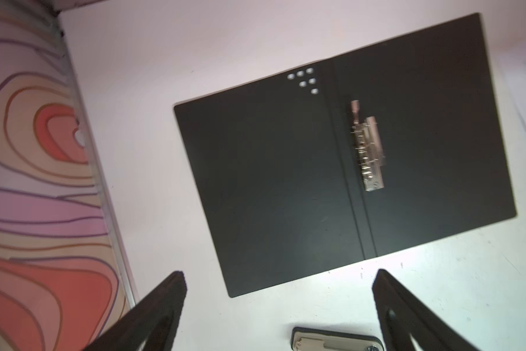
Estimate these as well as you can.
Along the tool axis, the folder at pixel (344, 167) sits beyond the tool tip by 22.2 cm.
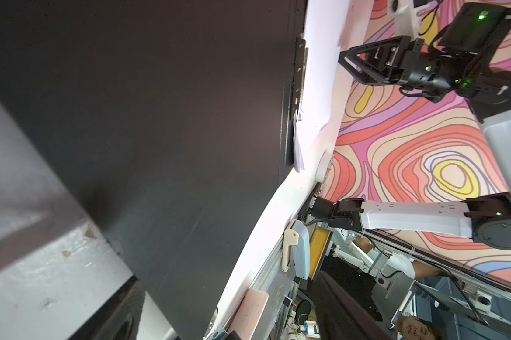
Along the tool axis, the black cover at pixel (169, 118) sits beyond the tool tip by 4.5 cm.
